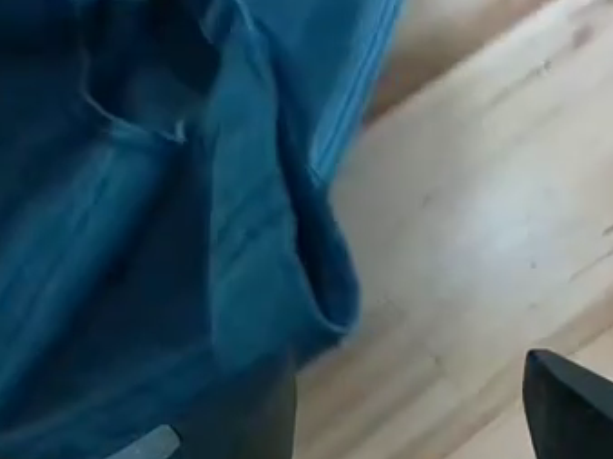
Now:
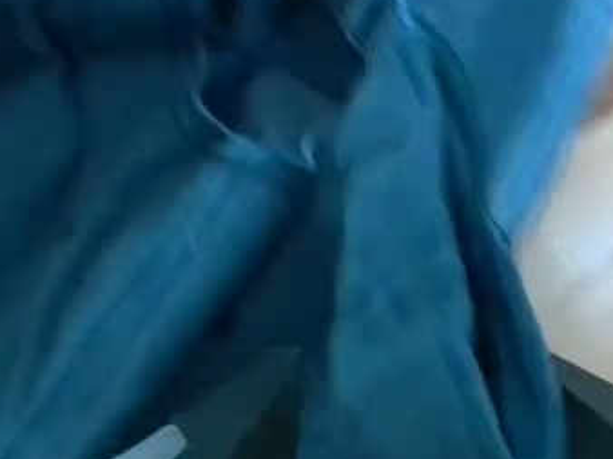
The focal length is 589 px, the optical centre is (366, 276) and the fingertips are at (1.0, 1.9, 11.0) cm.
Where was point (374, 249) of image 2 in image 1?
[232, 197]
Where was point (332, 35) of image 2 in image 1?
[194, 37]
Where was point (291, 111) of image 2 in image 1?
[163, 98]
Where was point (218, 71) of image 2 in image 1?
[97, 68]
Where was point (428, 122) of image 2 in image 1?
[267, 102]
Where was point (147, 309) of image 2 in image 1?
[56, 260]
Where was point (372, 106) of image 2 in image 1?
[227, 92]
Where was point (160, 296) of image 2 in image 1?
[66, 250]
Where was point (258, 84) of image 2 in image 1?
[134, 78]
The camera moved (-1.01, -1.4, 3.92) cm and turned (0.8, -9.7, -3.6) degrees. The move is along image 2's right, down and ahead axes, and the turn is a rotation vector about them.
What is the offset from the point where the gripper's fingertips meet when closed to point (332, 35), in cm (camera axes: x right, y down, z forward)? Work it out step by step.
Match in image 1: (194, 37)
Lens distortion: small, but the parallax is too slight for a reliable depth
Estimated depth ≈ 14.1 cm
Right of the camera = (x - centre x) × depth / focal length = (332 - 366) × 14.1 / 589 = -0.8 cm
Down from the camera = (y - centre y) × depth / focal length = (35 - 276) × 14.1 / 589 = -5.8 cm
From the fingertips = (right, down, depth) - fingertips = (-0.8, -5.8, 14.1) - (1.0, 1.9, 11.0) = (-1.8, -7.7, 3.1) cm
If I closed now, would that point be between the fingertips? no
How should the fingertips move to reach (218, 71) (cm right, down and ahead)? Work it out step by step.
Match in image 1: (97, 68)
Lens distortion: small
Corrected for the turn = (97, 68) rotated by (-0.8, 9.7, 3.6) degrees = (223, 76)
Shift in x = 223 - 218 = 5 px, too small to triangulate
Estimated depth ≈ 14.3 cm
Right of the camera = (x - centre x) × depth / focal length = (218 - 366) × 14.3 / 589 = -3.6 cm
Down from the camera = (y - centre y) × depth / focal length = (71 - 276) × 14.3 / 589 = -5.0 cm
From the fingertips = (right, down, depth) - fingertips = (-3.6, -5.0, 14.3) - (1.0, 1.9, 11.0) = (-4.6, -6.9, 3.3) cm
If I closed now, would that point be between the fingertips? no
